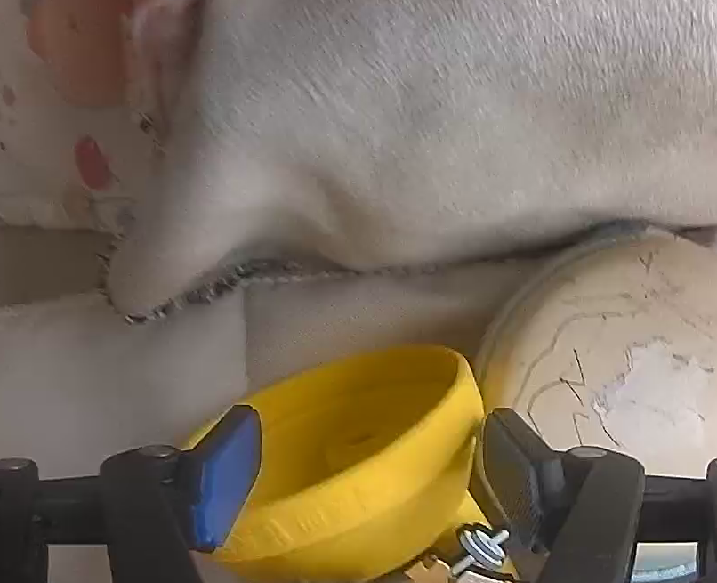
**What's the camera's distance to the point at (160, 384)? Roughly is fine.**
24 centimeters.

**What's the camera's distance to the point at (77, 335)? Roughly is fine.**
26 centimeters.

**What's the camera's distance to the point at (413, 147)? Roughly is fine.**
14 centimeters.

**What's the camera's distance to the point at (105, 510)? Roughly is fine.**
8 centimeters.

